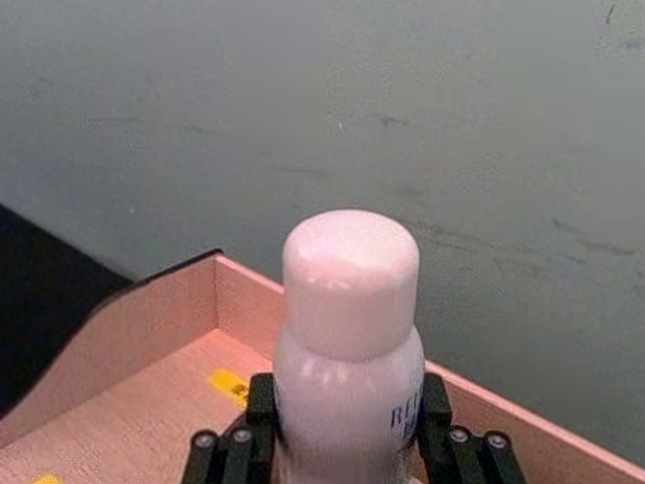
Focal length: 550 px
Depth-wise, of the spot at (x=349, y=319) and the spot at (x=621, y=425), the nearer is the spot at (x=349, y=319).
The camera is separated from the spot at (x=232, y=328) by 35.3 centimetres.
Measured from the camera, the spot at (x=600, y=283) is 28.3 centimetres away.
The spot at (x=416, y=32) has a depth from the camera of 29.2 centimetres.
